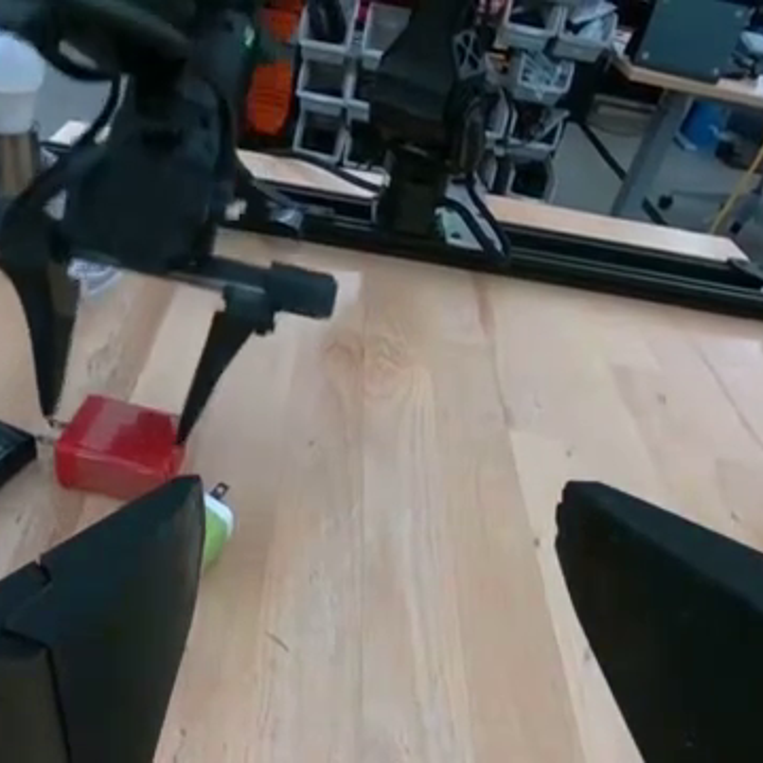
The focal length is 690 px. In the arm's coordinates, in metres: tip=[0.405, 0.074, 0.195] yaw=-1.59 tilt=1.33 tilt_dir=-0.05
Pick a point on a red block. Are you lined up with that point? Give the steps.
Red block: at (115, 450)
Spot straight below the gripper: below the picture
Gap right in the picture ~ -0.088 m
Gap up in the picture ~ 0.178 m
Picture right, in the arm's axes = (cos(yaw), sin(yaw)) = (cos(-1.59), sin(-1.59)) = (-0.019, -1.000)
Picture up, in the arm's axes = (-sin(yaw), cos(yaw)) = (1.000, -0.019)
Move = gap right * picture right + gap up * picture up = -0.088 * (-0.019, -1.000) + 0.178 * (1.000, -0.019) = (0.180, 0.085) m
New position = tip + move = (0.405, 0.074) + (0.180, 0.085) = (0.585, 0.159) m
Distance to move = sqrt(0.180**2 + 0.085**2) = 0.199 m
Lined up (within 0.02 m)? 0.199 >= 0.02, so no
